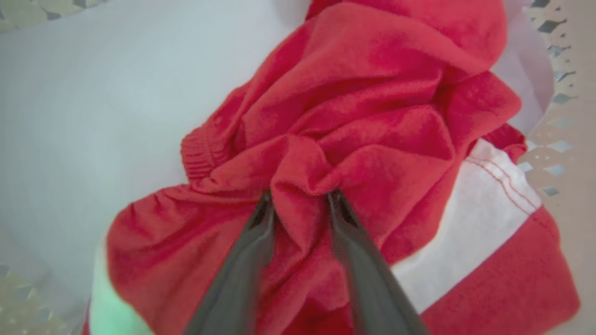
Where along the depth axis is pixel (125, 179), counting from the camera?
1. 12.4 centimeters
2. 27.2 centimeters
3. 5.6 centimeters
1

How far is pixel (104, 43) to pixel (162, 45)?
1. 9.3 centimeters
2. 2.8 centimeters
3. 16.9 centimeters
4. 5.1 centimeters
2

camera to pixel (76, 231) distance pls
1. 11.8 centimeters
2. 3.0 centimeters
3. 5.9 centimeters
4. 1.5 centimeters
1

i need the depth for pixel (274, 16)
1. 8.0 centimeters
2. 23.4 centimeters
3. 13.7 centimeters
3

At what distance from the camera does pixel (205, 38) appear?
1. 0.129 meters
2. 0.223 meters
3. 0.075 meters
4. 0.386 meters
1

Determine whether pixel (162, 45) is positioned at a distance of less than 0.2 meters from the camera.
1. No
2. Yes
2

